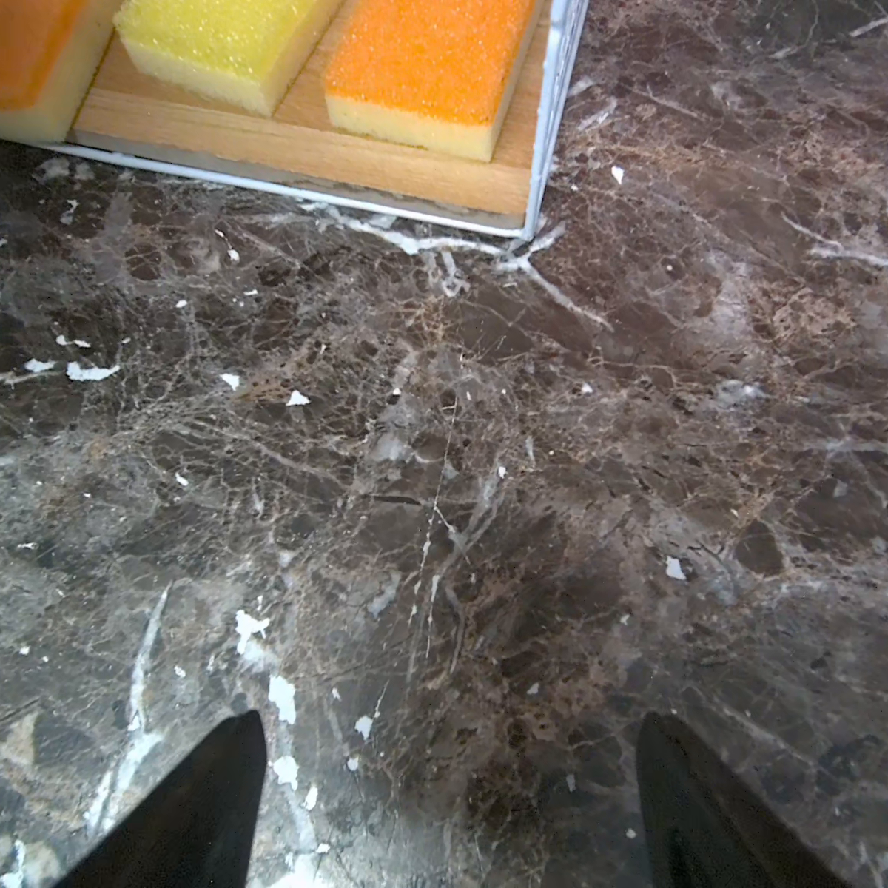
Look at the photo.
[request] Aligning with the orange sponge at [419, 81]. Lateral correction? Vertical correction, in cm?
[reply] Left by 0.7 cm, up by 12.3 cm
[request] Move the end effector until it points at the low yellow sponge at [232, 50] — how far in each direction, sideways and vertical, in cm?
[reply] Left by 8.3 cm, up by 13.5 cm
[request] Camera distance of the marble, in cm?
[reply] Around 18.9 cm
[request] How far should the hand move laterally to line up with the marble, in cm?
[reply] Right by 13.7 cm
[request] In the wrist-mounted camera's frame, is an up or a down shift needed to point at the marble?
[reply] Up
